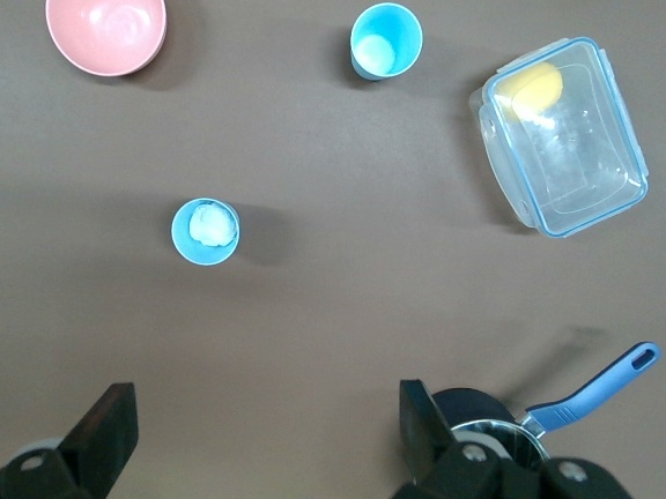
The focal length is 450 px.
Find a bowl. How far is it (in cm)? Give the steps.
Position in the image: (106, 19)
Edge pixels: (45, 12), (165, 12)
Span in the image = 165 - 45 = 120 px
Actual span: about 13.3 cm
Depth = focal length * actual span / span in the image = 450 * 13.3 / 120 = 49.9 cm
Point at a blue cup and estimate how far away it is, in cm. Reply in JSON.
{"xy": [386, 39], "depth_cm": 54.1}
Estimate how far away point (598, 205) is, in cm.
52.8
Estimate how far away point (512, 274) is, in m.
0.59
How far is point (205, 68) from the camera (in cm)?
55.7
